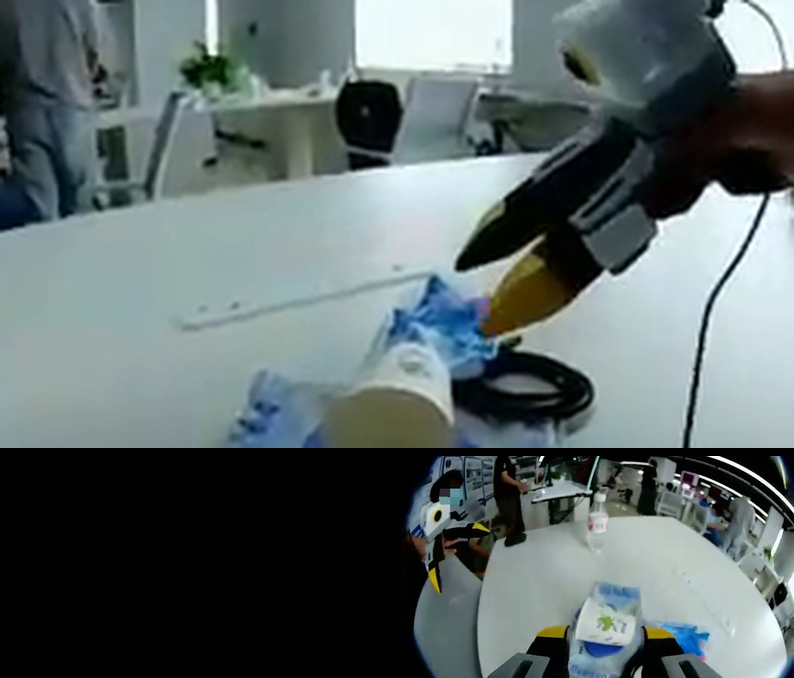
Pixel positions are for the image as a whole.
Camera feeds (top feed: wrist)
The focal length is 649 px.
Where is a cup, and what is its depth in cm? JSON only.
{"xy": [397, 412], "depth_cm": 34.2}
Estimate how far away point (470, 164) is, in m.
1.364
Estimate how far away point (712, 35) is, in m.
0.249
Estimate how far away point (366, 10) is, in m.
4.491
